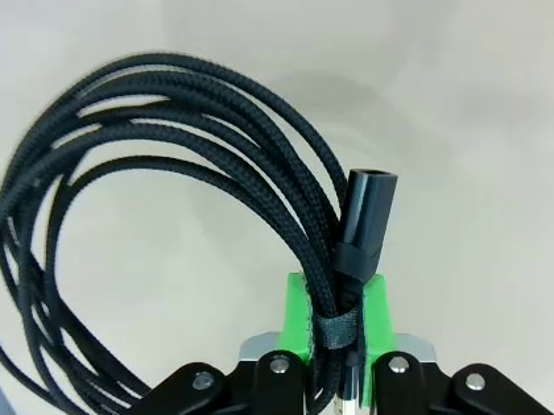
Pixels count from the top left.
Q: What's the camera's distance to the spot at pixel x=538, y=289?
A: 303 mm.
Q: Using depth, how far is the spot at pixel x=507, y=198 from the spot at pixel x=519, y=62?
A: 86 mm.
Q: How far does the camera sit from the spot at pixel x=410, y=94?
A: 252 mm.
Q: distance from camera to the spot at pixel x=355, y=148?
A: 266 mm.
